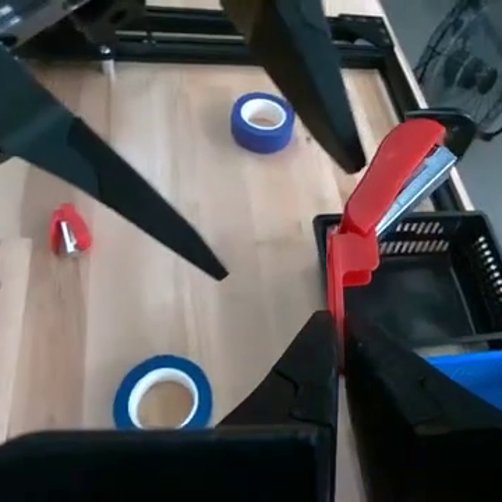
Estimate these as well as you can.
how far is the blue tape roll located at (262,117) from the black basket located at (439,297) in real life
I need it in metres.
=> 0.246m
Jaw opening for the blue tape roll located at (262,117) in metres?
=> 0.061m
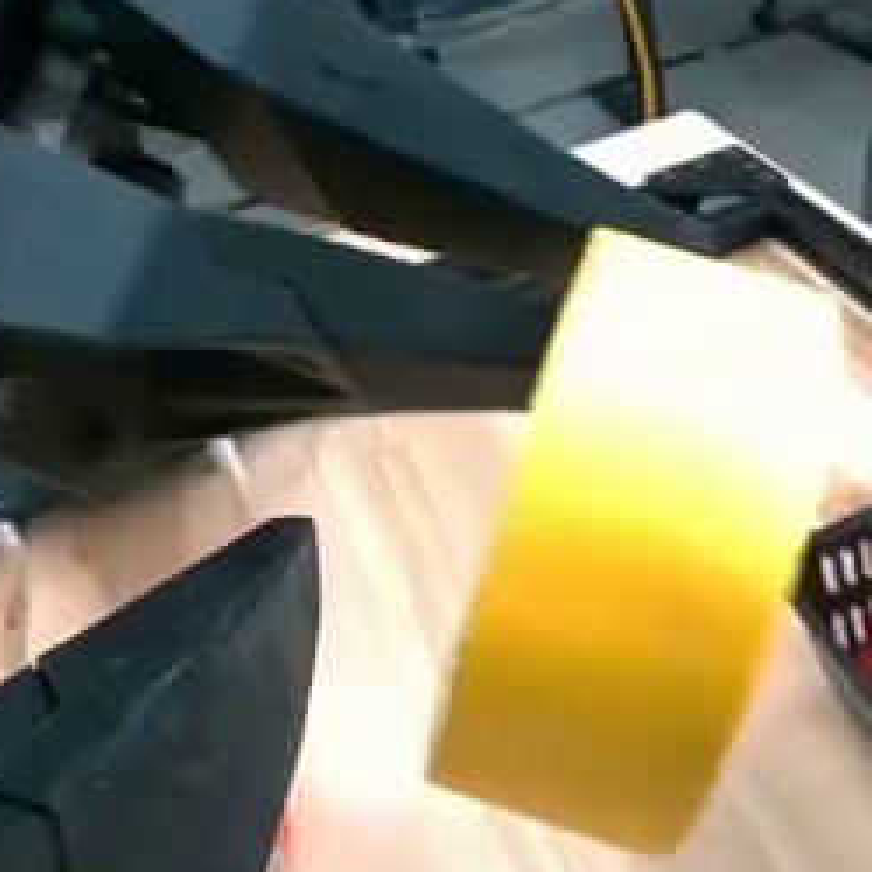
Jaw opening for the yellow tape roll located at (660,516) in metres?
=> 0.024m
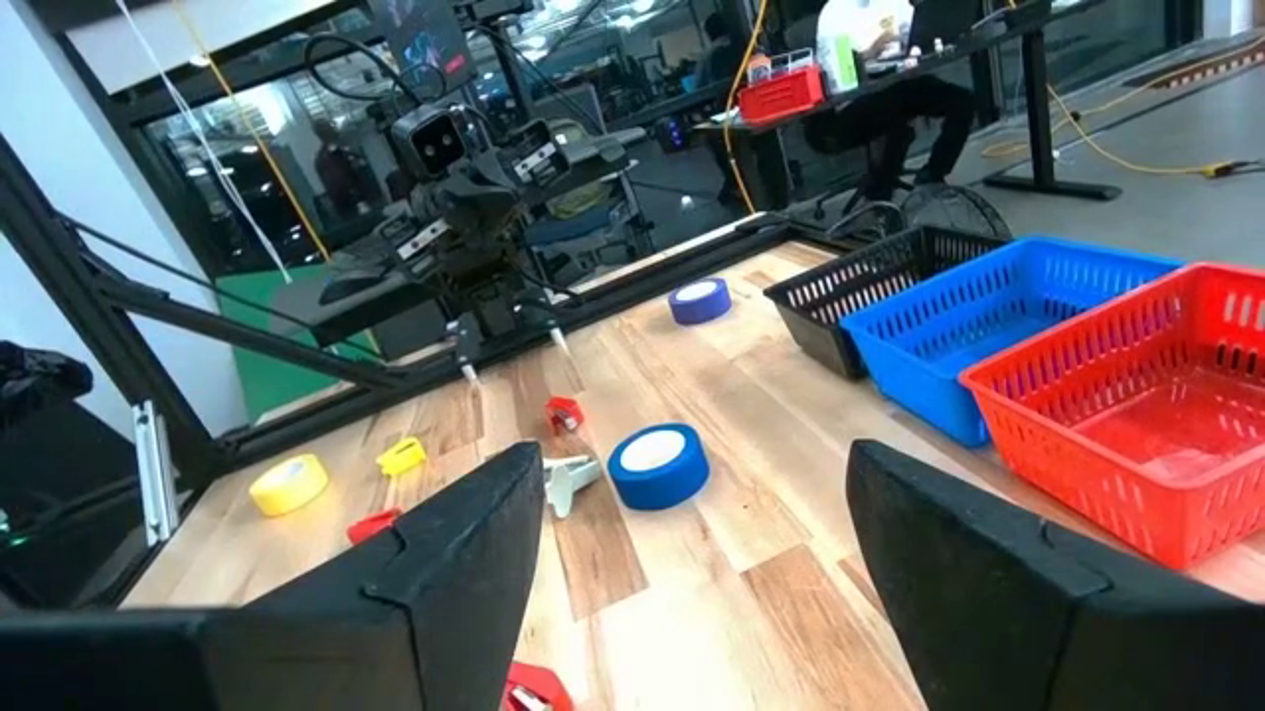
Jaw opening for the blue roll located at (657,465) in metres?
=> 0.059m
